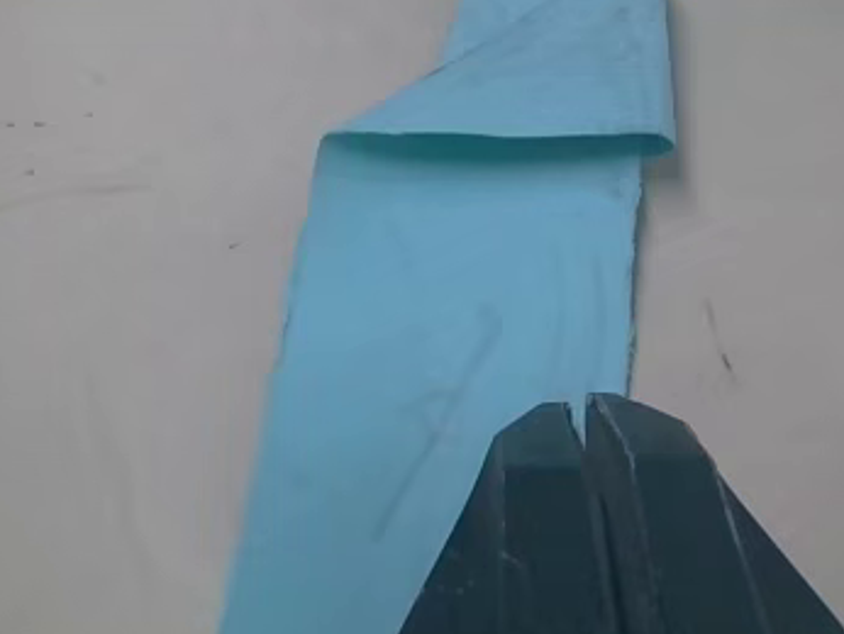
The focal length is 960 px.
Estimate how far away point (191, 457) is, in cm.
11.9
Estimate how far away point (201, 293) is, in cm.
13.3
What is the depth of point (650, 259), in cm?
13.4
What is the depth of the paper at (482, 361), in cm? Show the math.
Real span ≈ 4.3 cm
Opposite edges: (285, 321), (622, 390)
Span in pixels = sqrt((622 - 285)^2 + (390 - 321)^2) = 344 px
Depth = focal length * real span / span in pixels = 960 * 4.3 / 344 = 12.0 cm
